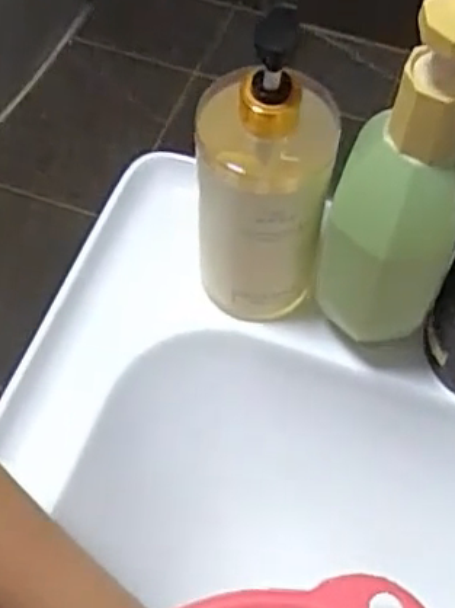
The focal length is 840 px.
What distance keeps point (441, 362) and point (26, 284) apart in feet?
4.46

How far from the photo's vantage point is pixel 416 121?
0.37 metres

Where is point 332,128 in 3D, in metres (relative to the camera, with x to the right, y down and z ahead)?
(0.059, -0.099, 0.462)

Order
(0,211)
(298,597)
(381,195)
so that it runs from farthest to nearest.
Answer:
(0,211) → (298,597) → (381,195)

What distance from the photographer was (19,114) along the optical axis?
1714 mm

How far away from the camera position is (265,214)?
0.45 metres

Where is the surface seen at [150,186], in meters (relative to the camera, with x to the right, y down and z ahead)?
(-0.056, -0.087, 0.613)

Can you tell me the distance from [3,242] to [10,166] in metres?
0.16

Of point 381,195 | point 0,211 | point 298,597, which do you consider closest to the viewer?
point 381,195

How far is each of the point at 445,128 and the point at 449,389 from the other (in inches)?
8.70

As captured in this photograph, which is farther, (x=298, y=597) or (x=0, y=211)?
(x=0, y=211)

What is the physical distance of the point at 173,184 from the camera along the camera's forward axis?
611mm

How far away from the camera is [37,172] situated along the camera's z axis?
169.6 cm

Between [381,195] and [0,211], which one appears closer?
[381,195]

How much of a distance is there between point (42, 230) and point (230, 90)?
1.32 m

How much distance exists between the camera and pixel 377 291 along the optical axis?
457mm

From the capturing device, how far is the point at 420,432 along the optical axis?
22.29 inches

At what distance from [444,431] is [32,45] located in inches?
55.05

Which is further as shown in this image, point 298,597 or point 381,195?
point 298,597

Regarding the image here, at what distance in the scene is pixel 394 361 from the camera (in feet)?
1.80

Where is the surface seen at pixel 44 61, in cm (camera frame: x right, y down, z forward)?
(-37.9, -50.6, 172.1)

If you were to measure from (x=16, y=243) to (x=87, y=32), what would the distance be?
20.08 inches

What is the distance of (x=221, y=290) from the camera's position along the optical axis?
0.54 metres
